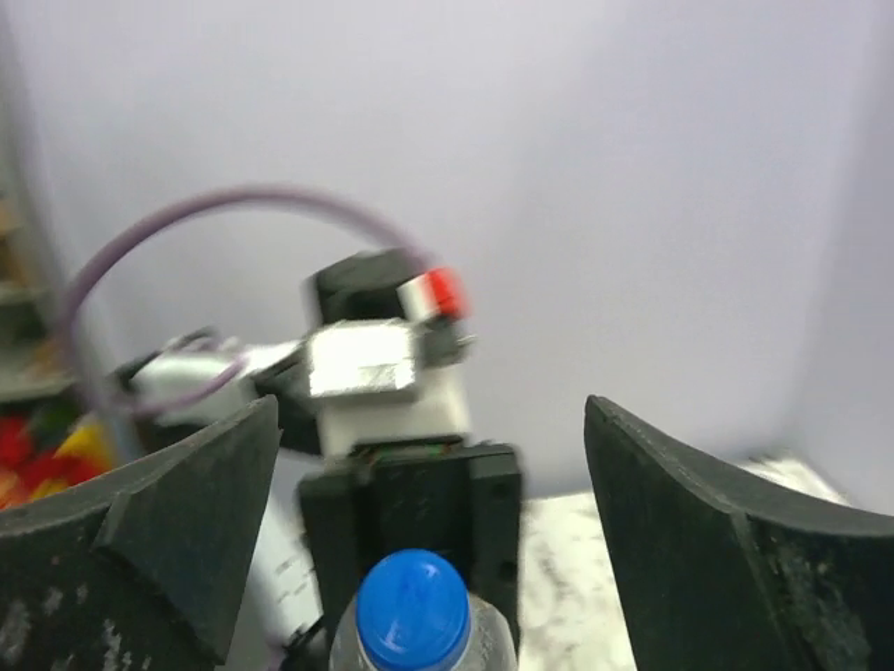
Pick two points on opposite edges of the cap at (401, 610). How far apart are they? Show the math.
True size ≈ 2.9 cm
Edge pixels: (356, 610), (468, 610)
Size in pixels = 468 − 356 = 112 px
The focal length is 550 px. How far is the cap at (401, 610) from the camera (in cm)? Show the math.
Distance = focal length × true size / size in pixels = 550 × 2.9 / 112 = 14.2 cm
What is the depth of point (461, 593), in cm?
14.4
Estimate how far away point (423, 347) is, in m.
0.200
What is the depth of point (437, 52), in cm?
61.3
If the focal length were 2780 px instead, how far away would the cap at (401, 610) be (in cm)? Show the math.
Distance = focal length × true size / size in pixels = 2780 × 2.9 / 112 = 72.0 cm
